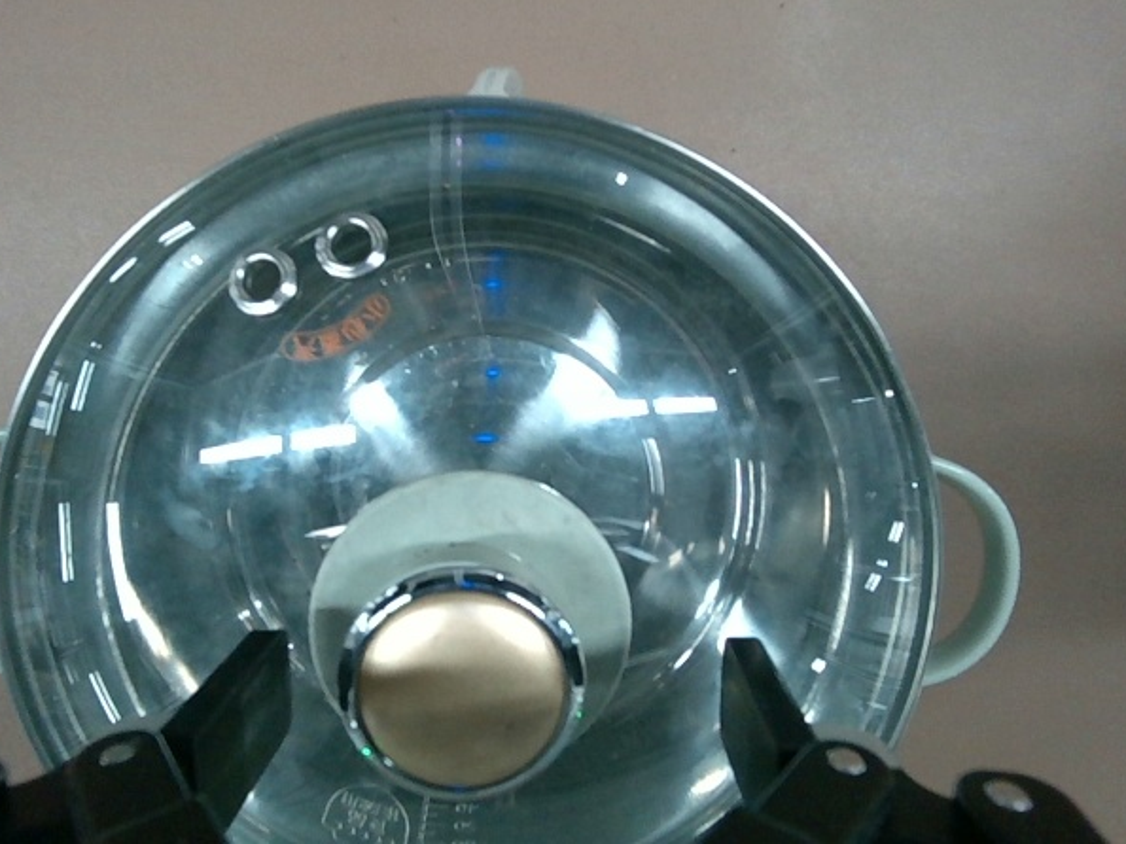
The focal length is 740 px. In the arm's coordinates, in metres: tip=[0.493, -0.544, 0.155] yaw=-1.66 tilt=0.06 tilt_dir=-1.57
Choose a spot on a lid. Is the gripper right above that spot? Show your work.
Lid: pixel (510, 371)
Spot straight below the gripper: (506, 675)
Gap right in the picture ~ 0.003 m
Gap up in the picture ~ 0.068 m
Picture right, in the arm's axes = (cos(yaw), sin(yaw)) = (cos(-1.66), sin(-1.66)) = (-0.089, -0.996)
Picture up, in the arm's axes = (-sin(yaw), cos(yaw)) = (0.996, -0.089)
Move = gap right * picture right + gap up * picture up = 0.003 * (-0.089, -0.996) + 0.068 * (0.996, -0.089) = (0.067, -0.009) m
Target = tip + move = (0.493, -0.544) + (0.067, -0.009) = (0.560, -0.553) m
Distance to move = sqrt(0.067**2 + (-0.009)**2) = 0.068 m
Lined up (within 0.02 m)? 0.068 >= 0.02, so no
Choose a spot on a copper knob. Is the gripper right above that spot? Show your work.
Copper knob: pixel (464, 697)
Spot straight below the gripper: (506, 675)
Gap right in the picture ~ -0.007 m
Gap up in the picture ~ 0.011 m, after correcting for the viewing angle (in raw pixels, the point is below the landing spot)
Picture right, in the arm's axes = (cos(yaw), sin(yaw)) = (cos(-1.66), sin(-1.66)) = (-0.089, -0.996)
Picture up, in the arm's axes = (-sin(yaw), cos(yaw)) = (0.996, -0.089)
Move = gap right * picture right + gap up * picture up = -0.007 * (-0.089, -0.996) + 0.011 * (0.996, -0.089) = (0.012, 0.006) m
Target = tip + move = (0.493, -0.544) + (0.012, 0.006) = (0.505, -0.538) m
Distance to move = sqrt(0.012**2 + 0.006**2) = 0.013 m
Lined up (within 0.02 m)? 0.013 < 0.02, so yes
